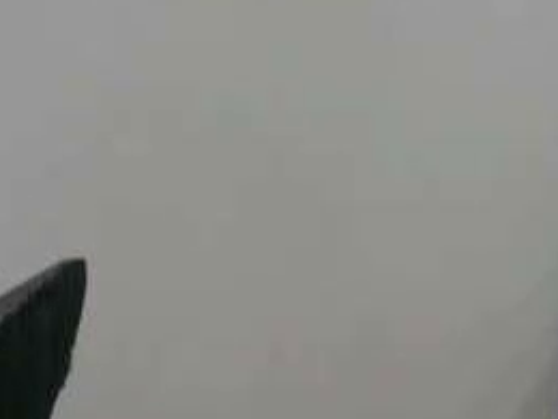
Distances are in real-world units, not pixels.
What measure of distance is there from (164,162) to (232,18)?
0.278 ft

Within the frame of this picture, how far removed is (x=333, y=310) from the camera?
47.6 centimetres

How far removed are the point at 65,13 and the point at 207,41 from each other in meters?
0.095

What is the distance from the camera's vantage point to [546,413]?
1.548ft

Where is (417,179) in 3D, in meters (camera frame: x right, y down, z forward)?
(0.093, -0.015, 0.465)

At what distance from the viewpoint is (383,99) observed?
463 millimetres

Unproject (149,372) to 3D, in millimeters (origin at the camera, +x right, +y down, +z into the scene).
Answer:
(-91, 86, 486)

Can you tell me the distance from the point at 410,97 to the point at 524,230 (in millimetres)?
102

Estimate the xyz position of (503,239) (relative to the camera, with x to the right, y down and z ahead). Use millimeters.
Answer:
(152, 16, 465)

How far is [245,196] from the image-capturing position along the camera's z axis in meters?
0.473

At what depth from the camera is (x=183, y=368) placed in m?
0.485

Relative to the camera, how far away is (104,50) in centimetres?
47.1

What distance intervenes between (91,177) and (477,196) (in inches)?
10.28

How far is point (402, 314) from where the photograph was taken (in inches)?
18.62

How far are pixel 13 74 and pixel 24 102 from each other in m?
0.015

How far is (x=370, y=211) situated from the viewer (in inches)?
18.46

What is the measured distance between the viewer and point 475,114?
46.0cm

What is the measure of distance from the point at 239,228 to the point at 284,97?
72mm
